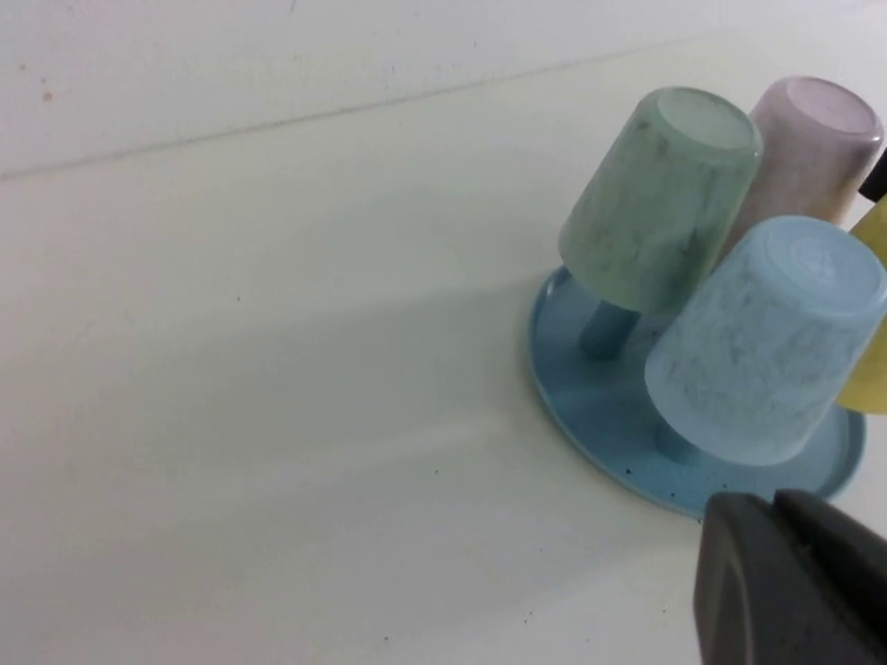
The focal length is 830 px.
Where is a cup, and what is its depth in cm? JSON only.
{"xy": [756, 359], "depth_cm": 34.2}
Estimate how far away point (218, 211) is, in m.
0.524
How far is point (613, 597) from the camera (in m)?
0.383
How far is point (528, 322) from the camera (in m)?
0.487
